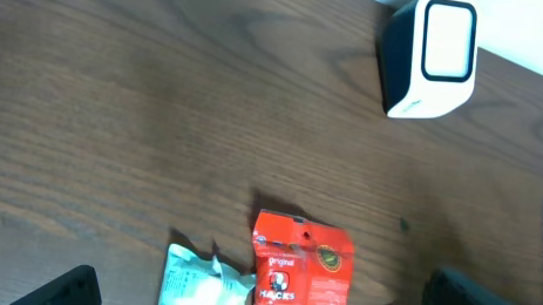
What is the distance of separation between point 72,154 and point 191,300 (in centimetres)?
16.3

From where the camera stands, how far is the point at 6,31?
12.85 inches

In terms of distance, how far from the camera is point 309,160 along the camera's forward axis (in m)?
0.409

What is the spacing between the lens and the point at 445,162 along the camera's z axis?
477 millimetres

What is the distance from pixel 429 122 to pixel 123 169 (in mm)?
363

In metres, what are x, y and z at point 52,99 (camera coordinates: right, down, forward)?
(-0.195, -0.047, 0.330)

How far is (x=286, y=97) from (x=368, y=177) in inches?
5.07

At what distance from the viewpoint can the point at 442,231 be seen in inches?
17.88

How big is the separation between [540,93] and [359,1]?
31.5cm

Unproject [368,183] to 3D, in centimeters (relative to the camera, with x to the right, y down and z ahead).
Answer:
(10.9, 3.5, 43.1)

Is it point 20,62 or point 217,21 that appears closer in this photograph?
point 20,62

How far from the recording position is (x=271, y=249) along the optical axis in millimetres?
339

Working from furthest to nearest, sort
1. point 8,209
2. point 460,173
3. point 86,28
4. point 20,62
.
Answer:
point 460,173
point 86,28
point 20,62
point 8,209

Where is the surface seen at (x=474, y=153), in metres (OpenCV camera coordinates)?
(0.261, 0.001, 0.498)

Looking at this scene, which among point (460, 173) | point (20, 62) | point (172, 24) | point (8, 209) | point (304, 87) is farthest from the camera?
point (460, 173)

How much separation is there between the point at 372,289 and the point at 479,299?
0.356 m

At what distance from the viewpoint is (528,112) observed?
551 millimetres

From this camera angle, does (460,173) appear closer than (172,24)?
No

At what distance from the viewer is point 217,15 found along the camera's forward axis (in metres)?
0.404

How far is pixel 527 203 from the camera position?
0.513 meters

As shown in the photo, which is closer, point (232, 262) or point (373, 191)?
point (232, 262)

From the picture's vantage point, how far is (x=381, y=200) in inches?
17.02

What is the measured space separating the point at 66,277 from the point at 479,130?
1.752 ft
